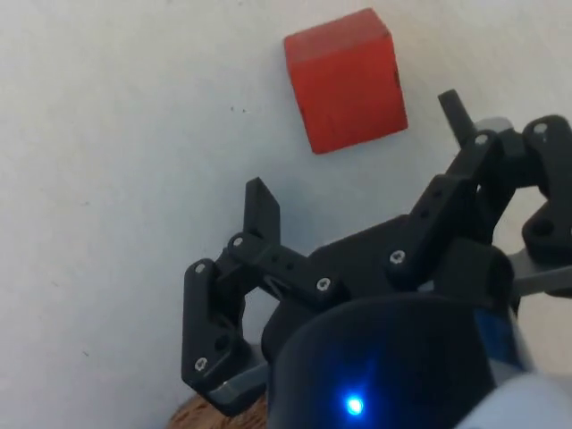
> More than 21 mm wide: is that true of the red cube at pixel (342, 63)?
Yes.
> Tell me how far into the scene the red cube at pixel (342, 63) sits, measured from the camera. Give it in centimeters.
Roughly 24.5 cm.
